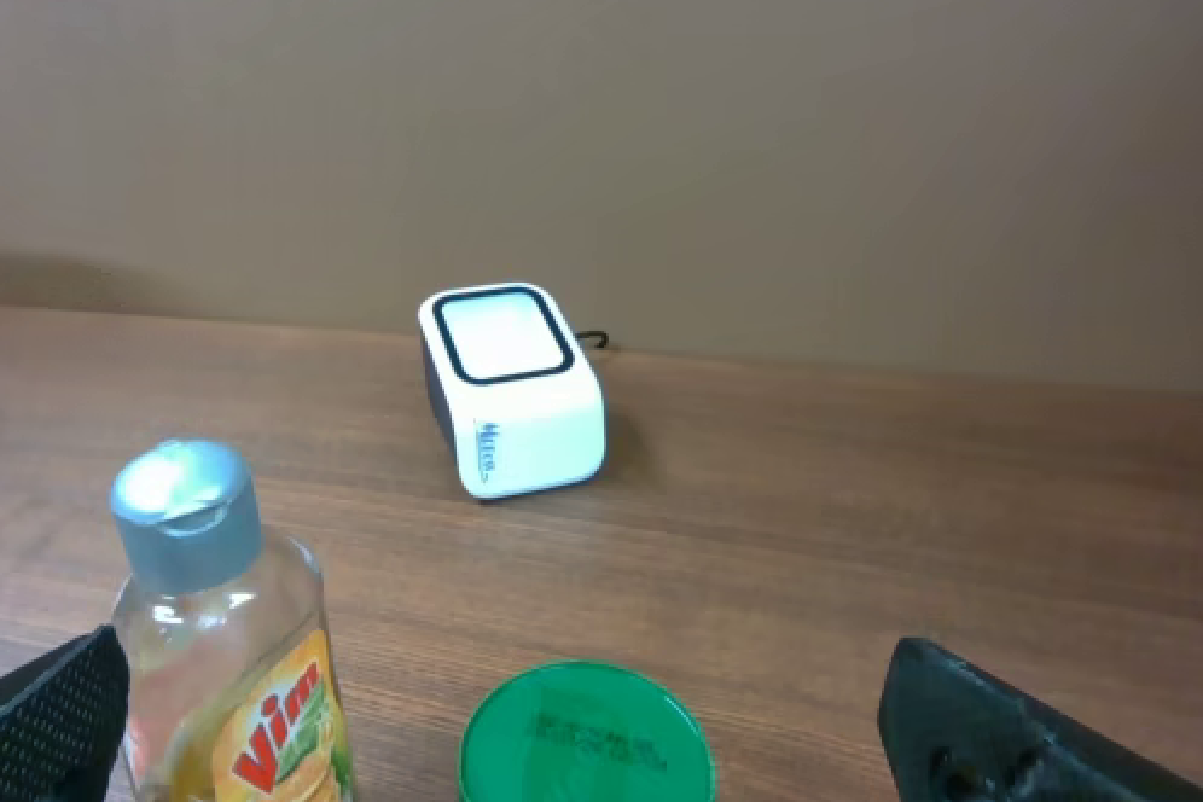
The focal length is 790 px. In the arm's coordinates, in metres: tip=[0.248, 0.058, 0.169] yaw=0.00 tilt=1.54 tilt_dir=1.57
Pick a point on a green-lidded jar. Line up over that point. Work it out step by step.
Green-lidded jar: at (585, 752)
Going straight down, the gripper lands: below the picture
Offset right in the picture ≈ 0.019 m
Offset up in the picture ≈ 0.070 m
Picture right, in the arm's axes = (cos(yaw), sin(yaw)) = (cos(0.00), sin(0.00)) = (1.000, 0.000)
Picture up, in the arm's axes = (-sin(yaw), cos(yaw)) = (0.000, 1.000)
Move = offset right × picture right + offset up × picture up = 0.019 × (1.000, 0.000) + 0.070 × (0.000, 1.000) = (0.019, 0.070) m
Goal = tip + move = (0.248, 0.058) + (0.019, 0.070) = (0.267, 0.128) m
Distance to move = √(0.019² + 0.070²) = 0.073 m
Lined up before moving (within 0.02 m)? 0.073 ≥ 0.02, so no
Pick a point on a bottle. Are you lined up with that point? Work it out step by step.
Bottle: at (235, 750)
Going straight down, the gripper lands: below the picture
Offset right in the picture ≈ -0.068 m
Offset up in the picture ≈ 0.063 m
Picture right, in the arm's axes = (cos(yaw), sin(yaw)) = (cos(0.00), sin(0.00)) = (1.000, 0.000)
Picture up, in the arm's axes = (-sin(yaw), cos(yaw)) = (0.000, 1.000)
Move = offset right × picture right + offset up × picture up = -0.068 × (1.000, 0.000) + 0.063 × (0.000, 1.000) = (-0.068, 0.063) m
Goal = tip + move = (0.248, 0.058) + (-0.068, 0.063) = (0.180, 0.121) m
Distance to move = √((-0.068)² + 0.063²) = 0.093 m
Lined up (within 0.02 m)? 0.093 ≥ 0.02, so no
